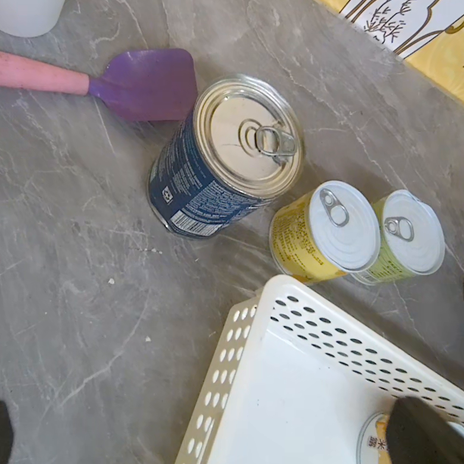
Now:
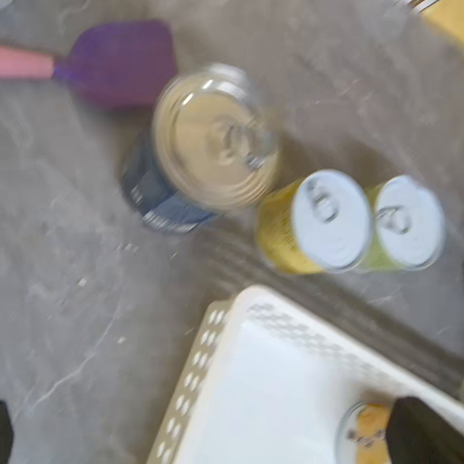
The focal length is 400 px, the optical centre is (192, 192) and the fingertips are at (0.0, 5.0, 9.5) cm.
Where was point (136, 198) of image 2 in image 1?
[167, 198]
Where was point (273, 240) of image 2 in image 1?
[289, 246]
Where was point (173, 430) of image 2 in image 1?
[203, 425]
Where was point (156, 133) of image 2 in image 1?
[196, 126]
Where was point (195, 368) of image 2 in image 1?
[222, 364]
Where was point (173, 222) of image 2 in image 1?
[199, 222]
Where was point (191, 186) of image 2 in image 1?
[226, 174]
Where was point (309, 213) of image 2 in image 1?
[324, 217]
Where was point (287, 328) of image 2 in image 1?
[311, 323]
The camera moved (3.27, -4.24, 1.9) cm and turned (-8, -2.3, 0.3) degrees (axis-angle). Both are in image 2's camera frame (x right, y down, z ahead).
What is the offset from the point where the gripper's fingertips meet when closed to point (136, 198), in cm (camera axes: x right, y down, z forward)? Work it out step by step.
Match in image 1: (167, 198)
Lens distortion: small
Corrected for the turn = (167, 198) rotated by (8, 2.3, -0.3) degrees = (183, 142)
Disparity in y = 142 − 198 = -56 px
Pixels from centre = 142 − 192 = -50 px
Depth = (focal length × move down − pixels from centre × move ahead) ÷ disparity = (400 × (-4.24) − (-50) × 1.9) ÷ (-56) = (-1696 − (-95)) ÷ (-56) = -1601 ÷ (-56) = 28.6 cm
Right of the camera = (x − centre x) × depth ÷ focal length = (136 − 192) × 28.6 ÷ 400 = -4.0 cm
Down from the camera = (y − centre y) × depth ÷ focal length = (198 − 192) × 28.6 ÷ 400 = 0.4 cm
From the fingertips = (right, down, depth) − fingertips = (-4.0, 0.4, 28.6) − (0.0, 5.0, 9.5) = (-4.0, -4.6, 19.1) cm
If I closed now, would that point be between the fingertips? no
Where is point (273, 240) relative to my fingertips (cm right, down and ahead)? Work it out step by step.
Match in image 1: (289, 246)
Lens distortion: small
Corrected for the turn = (289, 246) rotated by (8, 2.3, -0.3) degrees = (305, 190)
Disparity in y = 190 − 240 = -50 px
Pixels from centre = 190 − 192 = -2 px
Depth = (focal length × move down − pixels from centre × move ahead) ÷ disparity = (400 × (-4.24) − (-2) × 1.9) ÷ (-50) = (-1696 − (-3.8)) ÷ (-50) = -1692.2 ÷ (-50) = 33.8 cm
Right of the camera ≈ 6.9 cm
Down from the camera ≈ 3.8 cm
From the fingertips = (right, down, depth) − fingertips = (6.9, 3.8, 33.8) − (0.0, 5.0, 9.5) = (6.9, -1.2, 24.3) cm
If I closed now, would that point be between the fingertips? no
